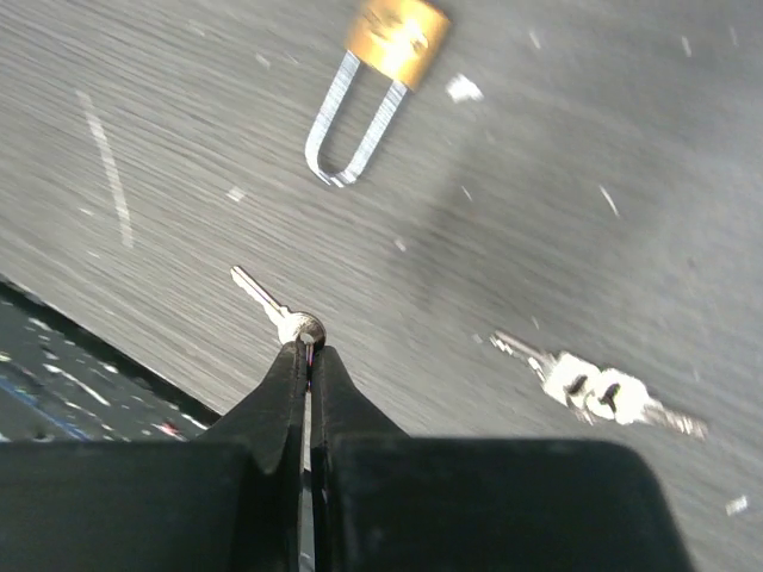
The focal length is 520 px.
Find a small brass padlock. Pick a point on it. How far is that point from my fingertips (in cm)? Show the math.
Where the fingertips would meet: pixel (307, 355), depth ≈ 14.9 cm
Small brass padlock: pixel (399, 26), depth ≈ 18.0 cm
Ahead = object depth - fingertip depth = 18.0 - 14.9 = 3.1 cm
Right of the fingertips ≈ 3.2 cm
Down from the fingertips ≈ -11.1 cm
Straight-line distance = √(ahead² + right² + down²) = √(3.1² + 3.2² + (-11.1)²) = 12.0 cm
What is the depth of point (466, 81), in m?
0.186
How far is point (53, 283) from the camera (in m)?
0.298
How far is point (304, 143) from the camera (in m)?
0.216
